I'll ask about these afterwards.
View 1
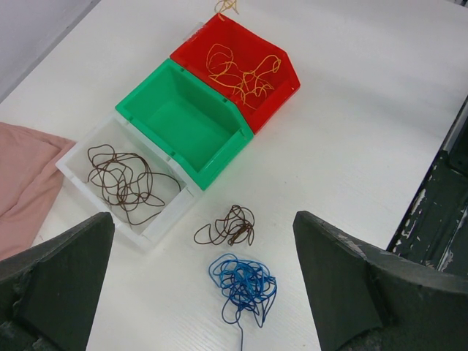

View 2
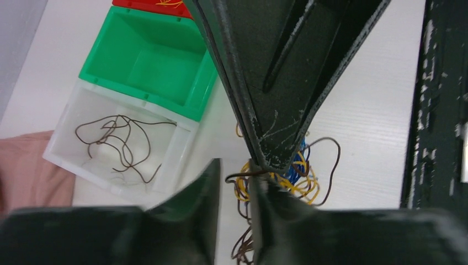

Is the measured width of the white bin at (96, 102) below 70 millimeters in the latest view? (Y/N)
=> N
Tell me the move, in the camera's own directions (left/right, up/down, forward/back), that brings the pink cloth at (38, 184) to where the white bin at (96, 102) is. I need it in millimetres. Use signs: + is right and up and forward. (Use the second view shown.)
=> (+103, +129, -15)
